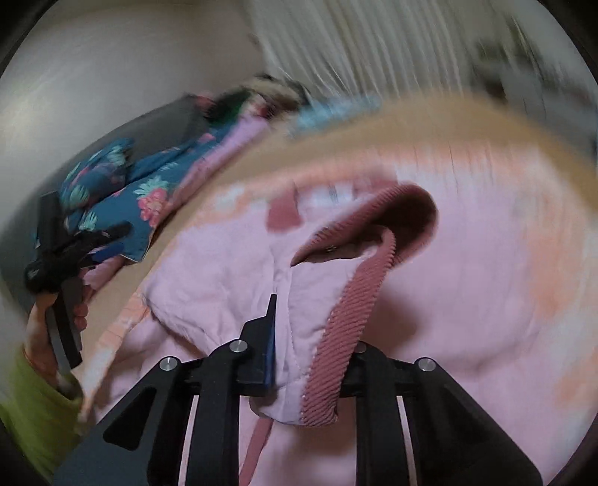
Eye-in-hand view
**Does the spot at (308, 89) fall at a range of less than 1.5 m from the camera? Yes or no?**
No

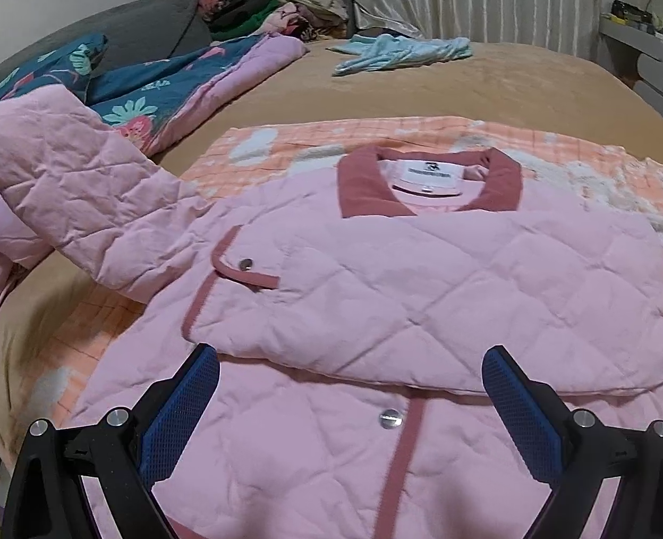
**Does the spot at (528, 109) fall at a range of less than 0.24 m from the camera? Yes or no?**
No

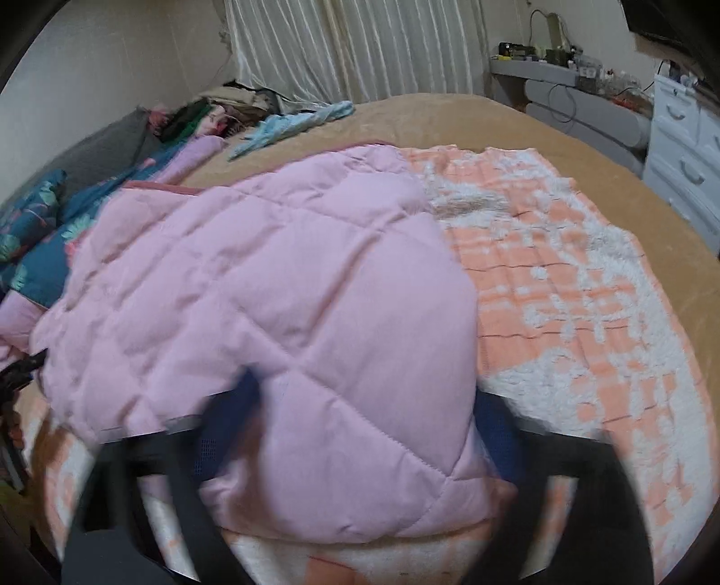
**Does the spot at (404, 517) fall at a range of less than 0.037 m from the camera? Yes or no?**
No

